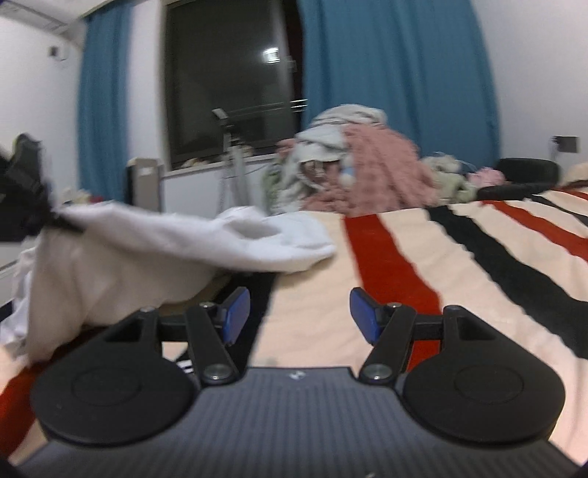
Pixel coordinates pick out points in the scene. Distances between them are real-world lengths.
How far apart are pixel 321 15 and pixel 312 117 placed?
30.80 inches

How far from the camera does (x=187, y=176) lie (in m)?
1.765

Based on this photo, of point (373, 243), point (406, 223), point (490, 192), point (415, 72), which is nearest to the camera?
point (373, 243)

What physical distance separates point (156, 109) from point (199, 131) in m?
0.390

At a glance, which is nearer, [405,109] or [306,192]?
[306,192]

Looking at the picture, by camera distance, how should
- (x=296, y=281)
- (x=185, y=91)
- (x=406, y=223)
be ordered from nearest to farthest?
(x=296, y=281) → (x=406, y=223) → (x=185, y=91)

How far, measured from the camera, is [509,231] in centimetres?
44.1

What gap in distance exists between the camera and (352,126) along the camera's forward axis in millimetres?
1194

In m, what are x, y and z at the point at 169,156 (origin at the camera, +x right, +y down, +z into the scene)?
(-0.957, -0.516, 1.822)

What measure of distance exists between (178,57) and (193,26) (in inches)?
11.53

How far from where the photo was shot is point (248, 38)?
1652 millimetres

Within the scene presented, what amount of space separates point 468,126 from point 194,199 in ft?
6.678

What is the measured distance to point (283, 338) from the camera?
269mm

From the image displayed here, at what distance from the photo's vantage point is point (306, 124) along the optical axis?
1635 mm

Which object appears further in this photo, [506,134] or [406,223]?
[506,134]

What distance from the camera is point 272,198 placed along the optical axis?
154.7cm

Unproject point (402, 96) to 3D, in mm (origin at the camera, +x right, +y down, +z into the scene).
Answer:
(704, -861, 1581)

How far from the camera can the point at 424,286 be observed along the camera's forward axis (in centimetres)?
35.3

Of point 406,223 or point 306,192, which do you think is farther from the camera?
point 306,192

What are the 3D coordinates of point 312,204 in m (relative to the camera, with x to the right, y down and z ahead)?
(0.071, -0.098, 1.280)

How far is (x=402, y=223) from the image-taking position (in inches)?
23.13

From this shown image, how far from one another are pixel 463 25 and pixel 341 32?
1026mm

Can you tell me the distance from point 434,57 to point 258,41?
128.5cm
